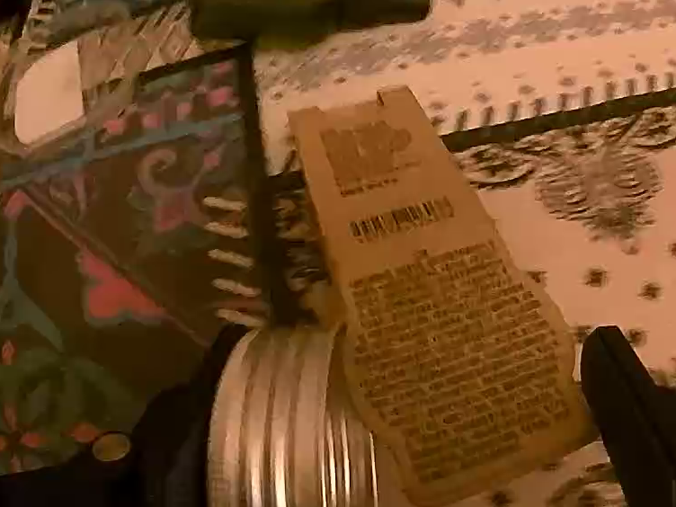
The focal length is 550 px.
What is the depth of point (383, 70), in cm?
20.1
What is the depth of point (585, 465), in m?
0.14
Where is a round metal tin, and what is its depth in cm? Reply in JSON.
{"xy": [291, 484], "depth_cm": 8.1}
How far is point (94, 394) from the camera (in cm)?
14.2
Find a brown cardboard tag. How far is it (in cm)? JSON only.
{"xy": [444, 305], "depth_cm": 12.3}
